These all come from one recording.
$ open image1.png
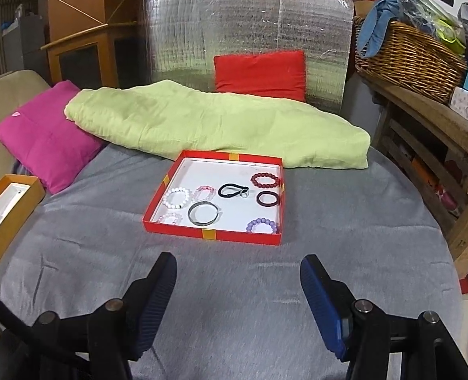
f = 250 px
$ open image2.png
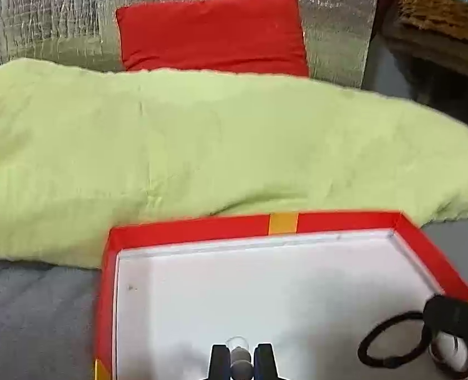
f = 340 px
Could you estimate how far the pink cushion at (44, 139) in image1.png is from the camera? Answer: 57.2 cm
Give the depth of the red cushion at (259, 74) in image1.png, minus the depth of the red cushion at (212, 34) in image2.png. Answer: 30.7 cm
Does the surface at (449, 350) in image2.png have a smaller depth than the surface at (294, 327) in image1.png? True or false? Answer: True
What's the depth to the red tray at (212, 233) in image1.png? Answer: 44.2 cm
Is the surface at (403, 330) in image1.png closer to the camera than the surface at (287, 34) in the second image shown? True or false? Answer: True
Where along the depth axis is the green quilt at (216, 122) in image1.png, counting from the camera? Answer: 65.9 cm
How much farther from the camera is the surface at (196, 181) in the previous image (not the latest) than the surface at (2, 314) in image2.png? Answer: 38.8 cm
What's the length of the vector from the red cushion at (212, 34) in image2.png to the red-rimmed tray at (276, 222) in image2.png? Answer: 56.0 cm
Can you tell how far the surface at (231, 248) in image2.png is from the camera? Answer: 27.5 cm
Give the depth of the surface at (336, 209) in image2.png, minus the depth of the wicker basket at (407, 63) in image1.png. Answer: -26.6 cm
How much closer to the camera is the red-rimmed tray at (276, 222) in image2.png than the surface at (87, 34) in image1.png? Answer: 52.1 cm
